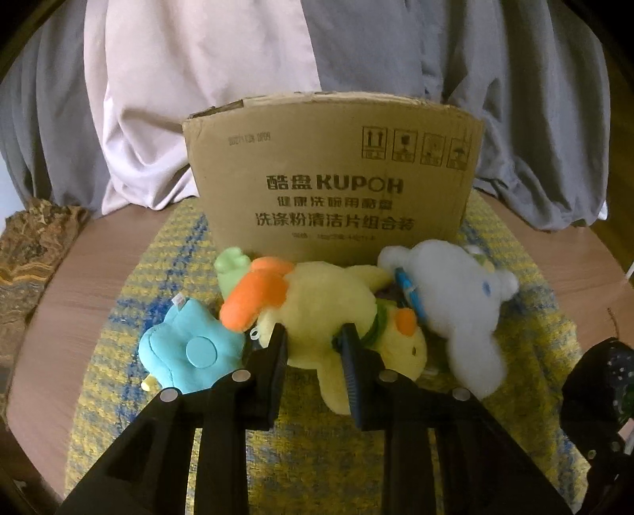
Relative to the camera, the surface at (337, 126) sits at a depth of 14 cm.
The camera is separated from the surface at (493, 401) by 12 cm.
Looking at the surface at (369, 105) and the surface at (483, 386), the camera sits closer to the surface at (483, 386).
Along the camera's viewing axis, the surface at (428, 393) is 7 cm out.
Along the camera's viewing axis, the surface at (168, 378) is 11 cm out.
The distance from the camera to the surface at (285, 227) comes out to 21 cm.
